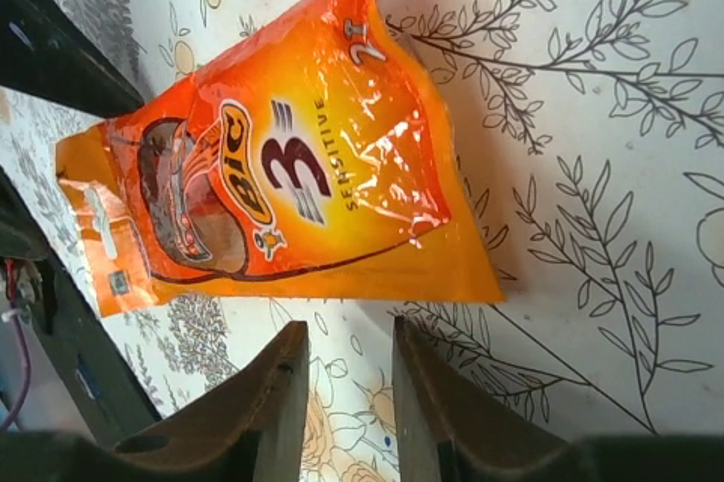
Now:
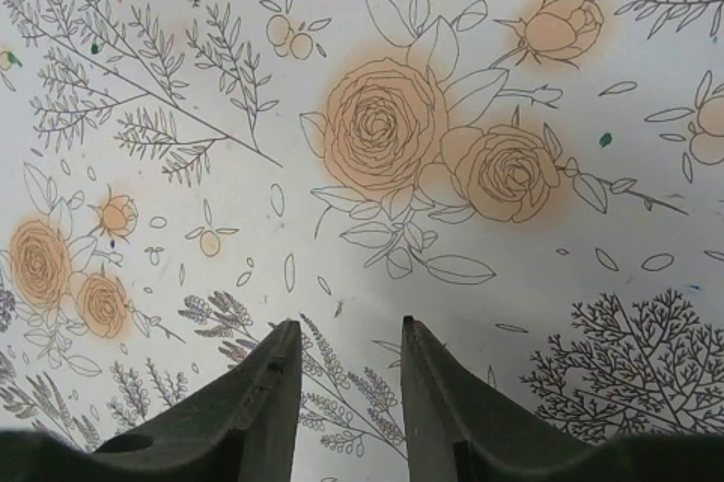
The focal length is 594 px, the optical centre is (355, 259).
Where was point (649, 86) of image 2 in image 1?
out of view
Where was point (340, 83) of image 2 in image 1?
out of view
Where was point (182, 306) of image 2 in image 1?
out of view
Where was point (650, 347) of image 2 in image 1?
out of view
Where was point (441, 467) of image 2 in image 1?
on the gripper
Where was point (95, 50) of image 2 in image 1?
hidden
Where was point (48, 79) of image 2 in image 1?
hidden
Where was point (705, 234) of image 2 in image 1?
out of view
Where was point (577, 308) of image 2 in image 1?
out of view
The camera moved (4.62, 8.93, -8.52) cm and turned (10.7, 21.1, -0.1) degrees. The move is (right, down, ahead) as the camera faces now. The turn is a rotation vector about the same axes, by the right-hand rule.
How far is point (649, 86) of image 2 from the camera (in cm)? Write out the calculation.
Same point in image 1: out of view, so can't triangulate
Estimated depth ≈ 14.5 cm
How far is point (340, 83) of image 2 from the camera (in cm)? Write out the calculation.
Same point in image 1: out of view, so can't triangulate
Estimated depth ≈ 18.3 cm
